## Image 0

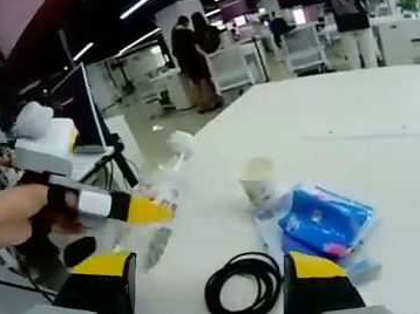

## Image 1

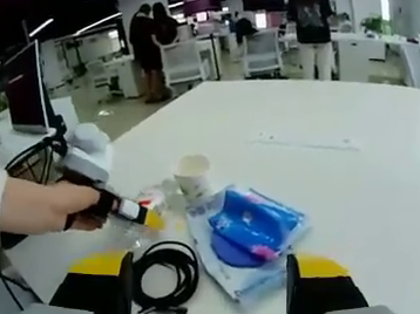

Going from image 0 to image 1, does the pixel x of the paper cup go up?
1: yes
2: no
2
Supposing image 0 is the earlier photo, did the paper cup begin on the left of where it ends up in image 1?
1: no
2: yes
1
